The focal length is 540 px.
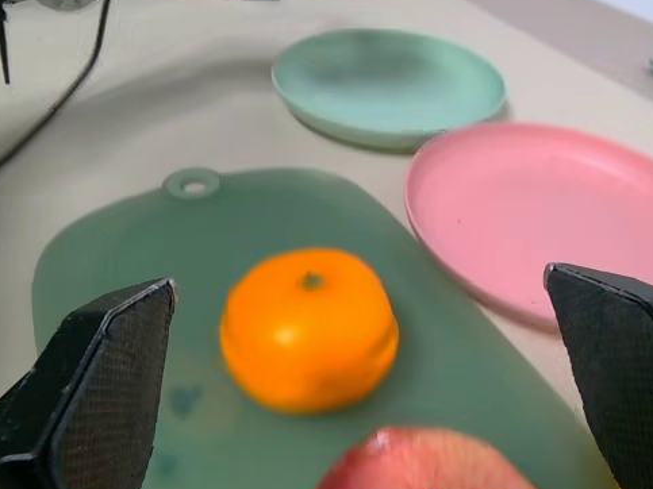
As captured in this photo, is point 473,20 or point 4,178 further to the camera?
point 473,20

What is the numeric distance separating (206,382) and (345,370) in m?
0.075

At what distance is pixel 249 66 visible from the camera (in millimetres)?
499

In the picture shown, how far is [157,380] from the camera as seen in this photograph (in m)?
0.088

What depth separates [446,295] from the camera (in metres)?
0.297

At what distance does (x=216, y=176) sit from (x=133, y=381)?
303 millimetres

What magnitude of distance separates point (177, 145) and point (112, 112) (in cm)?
7.4

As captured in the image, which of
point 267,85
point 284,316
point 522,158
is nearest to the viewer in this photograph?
point 284,316

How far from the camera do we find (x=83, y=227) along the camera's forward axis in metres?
0.322

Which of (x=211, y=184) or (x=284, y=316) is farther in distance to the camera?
(x=211, y=184)

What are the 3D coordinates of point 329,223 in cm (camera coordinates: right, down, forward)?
(0.1, -1.3, 33.6)

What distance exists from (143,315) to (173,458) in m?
0.161

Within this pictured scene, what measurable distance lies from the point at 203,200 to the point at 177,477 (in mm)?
183

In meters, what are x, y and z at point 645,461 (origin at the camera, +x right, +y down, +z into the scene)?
(0.044, 0.030, 0.073)

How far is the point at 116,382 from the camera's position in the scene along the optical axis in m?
0.070

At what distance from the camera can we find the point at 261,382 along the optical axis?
20.5cm

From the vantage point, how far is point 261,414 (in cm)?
23.7

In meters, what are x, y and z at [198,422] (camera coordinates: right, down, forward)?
(-0.057, 0.079, 0.232)

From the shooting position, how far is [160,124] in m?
0.414

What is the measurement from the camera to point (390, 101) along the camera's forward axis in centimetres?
46.5

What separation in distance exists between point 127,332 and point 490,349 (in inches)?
9.02

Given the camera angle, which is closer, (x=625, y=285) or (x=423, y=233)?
(x=625, y=285)

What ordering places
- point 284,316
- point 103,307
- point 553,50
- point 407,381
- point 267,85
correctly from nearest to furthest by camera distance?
point 103,307
point 284,316
point 407,381
point 267,85
point 553,50
